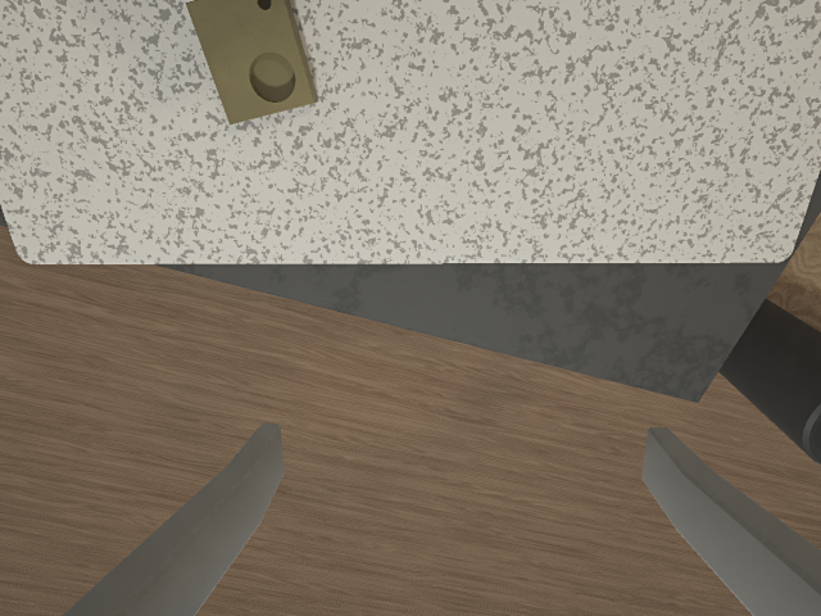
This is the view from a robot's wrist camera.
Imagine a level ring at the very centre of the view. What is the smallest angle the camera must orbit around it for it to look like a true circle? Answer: 25 degrees
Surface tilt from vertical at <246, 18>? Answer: 90 degrees
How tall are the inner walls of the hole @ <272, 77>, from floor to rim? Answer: 1.0cm
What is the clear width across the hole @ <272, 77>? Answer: 2.6cm
